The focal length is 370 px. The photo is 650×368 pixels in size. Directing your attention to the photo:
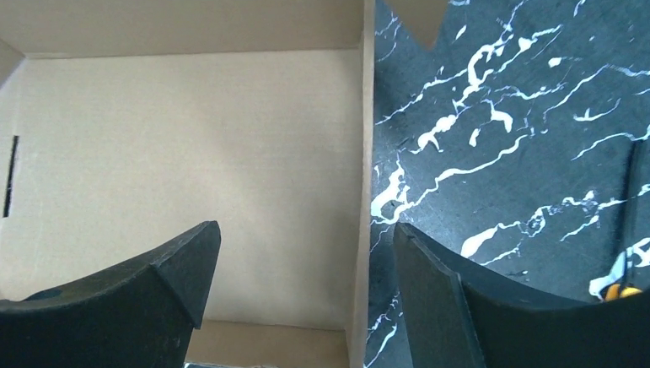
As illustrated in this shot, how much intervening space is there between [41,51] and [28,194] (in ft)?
0.344

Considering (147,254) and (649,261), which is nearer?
(147,254)

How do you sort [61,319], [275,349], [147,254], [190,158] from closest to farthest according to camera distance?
[61,319], [147,254], [275,349], [190,158]

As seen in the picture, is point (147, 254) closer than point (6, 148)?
Yes

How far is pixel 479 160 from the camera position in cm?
22.4

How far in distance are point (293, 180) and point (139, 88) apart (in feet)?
0.432

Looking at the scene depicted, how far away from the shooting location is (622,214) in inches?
8.29

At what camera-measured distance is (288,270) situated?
231mm

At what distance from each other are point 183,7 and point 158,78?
68 mm

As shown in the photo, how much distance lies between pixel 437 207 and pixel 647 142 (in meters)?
0.127

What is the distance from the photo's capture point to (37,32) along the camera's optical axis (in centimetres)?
24.0

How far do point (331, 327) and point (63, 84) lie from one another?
25.8cm

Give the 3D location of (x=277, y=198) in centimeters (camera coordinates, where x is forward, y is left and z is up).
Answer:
(23.7, 3.1, -1.0)

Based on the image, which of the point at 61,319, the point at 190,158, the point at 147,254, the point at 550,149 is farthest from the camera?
the point at 190,158

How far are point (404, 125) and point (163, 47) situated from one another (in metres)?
0.172

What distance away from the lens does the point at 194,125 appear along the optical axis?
250 mm

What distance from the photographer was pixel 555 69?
0.225 meters

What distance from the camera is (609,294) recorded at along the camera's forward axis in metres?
0.204

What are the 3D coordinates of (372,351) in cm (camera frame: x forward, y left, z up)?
(21.9, -2.8, -10.1)

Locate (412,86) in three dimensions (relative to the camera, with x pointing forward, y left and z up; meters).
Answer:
(0.235, -0.056, 0.062)

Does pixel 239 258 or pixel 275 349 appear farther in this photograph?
pixel 239 258

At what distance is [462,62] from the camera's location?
0.233 m

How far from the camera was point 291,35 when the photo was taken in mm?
231
